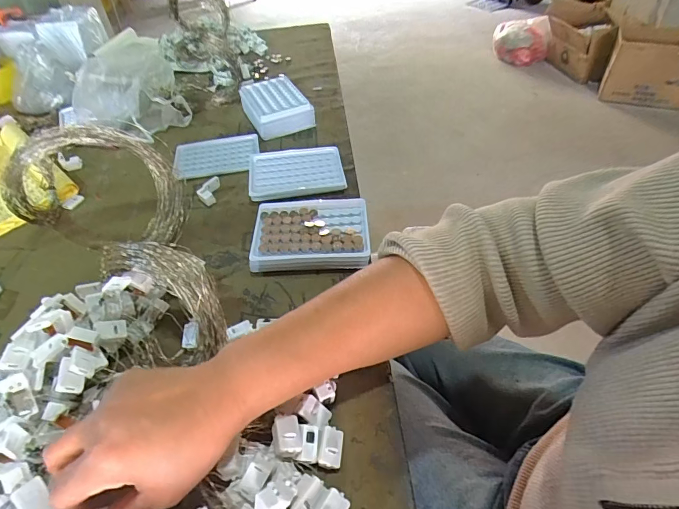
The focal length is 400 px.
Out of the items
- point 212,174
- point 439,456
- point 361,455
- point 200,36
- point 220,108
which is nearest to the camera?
point 361,455

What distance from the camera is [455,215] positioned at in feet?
1.071

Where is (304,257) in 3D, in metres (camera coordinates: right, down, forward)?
(-0.038, 0.003, 0.430)

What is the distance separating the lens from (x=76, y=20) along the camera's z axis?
828 mm

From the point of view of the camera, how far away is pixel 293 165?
576 millimetres

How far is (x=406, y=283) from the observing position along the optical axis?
1.009 ft

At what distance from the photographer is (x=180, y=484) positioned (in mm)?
253

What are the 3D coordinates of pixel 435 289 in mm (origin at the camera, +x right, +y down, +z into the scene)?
(70, 25, 295)

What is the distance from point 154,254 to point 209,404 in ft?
0.471

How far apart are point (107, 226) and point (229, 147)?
21.9 cm

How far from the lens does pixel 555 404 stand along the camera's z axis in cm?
50.7

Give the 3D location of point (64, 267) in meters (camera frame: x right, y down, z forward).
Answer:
(-0.326, 0.015, 0.471)

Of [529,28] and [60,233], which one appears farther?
[529,28]

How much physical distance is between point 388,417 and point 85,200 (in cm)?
50.7

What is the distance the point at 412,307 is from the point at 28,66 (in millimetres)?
843

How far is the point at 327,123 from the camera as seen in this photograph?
0.679m

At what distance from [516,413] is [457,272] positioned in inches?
13.34

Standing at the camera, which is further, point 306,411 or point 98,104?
point 98,104

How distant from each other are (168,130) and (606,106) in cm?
231.6

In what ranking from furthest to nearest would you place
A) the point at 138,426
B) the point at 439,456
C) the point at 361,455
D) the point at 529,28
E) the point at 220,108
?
the point at 529,28 > the point at 220,108 > the point at 439,456 > the point at 361,455 > the point at 138,426

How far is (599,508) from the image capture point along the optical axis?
215 millimetres

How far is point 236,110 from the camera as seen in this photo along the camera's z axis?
2.415 ft

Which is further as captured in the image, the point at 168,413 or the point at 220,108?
the point at 220,108
